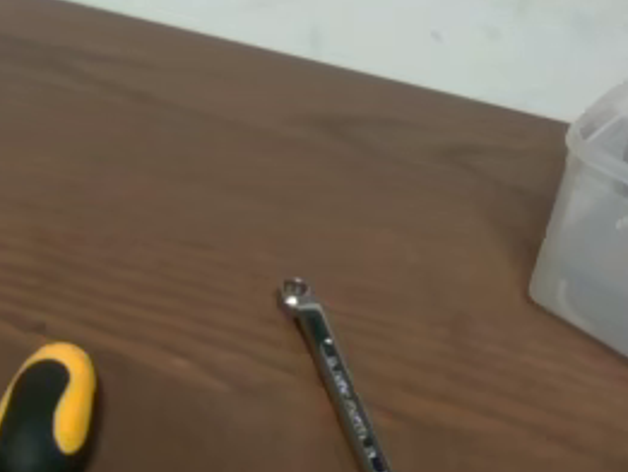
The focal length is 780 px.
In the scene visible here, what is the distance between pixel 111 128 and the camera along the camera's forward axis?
0.476 meters

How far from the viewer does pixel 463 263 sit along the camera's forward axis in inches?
16.77

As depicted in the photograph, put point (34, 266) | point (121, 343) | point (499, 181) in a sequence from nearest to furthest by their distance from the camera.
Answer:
point (121, 343) → point (34, 266) → point (499, 181)

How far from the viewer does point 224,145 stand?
1.587ft

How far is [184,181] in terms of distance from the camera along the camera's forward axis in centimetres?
44.3

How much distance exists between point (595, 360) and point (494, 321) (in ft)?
0.174

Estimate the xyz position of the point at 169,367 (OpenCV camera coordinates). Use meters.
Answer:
(-0.058, 0.054, 0.331)

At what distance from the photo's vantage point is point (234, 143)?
488 millimetres

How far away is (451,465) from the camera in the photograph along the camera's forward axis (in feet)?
1.020

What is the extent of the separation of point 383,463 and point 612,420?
117 mm

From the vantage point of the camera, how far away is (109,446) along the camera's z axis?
295 millimetres

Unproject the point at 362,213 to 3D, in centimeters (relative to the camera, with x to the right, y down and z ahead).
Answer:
(2.9, -1.3, 45.0)

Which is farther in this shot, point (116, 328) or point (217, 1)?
point (217, 1)

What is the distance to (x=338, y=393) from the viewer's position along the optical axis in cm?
32.5

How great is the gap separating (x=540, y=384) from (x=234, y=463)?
148 millimetres

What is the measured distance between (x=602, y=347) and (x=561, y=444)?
0.249 ft

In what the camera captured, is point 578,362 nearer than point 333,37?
Yes

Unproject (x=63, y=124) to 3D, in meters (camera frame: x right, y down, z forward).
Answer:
(-0.144, -0.065, 0.471)

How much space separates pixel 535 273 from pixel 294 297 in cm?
12.5

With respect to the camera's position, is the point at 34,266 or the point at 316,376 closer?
the point at 316,376

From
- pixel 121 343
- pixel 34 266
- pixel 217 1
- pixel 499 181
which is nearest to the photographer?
pixel 121 343

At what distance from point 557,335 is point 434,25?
290mm

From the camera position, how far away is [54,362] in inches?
11.18
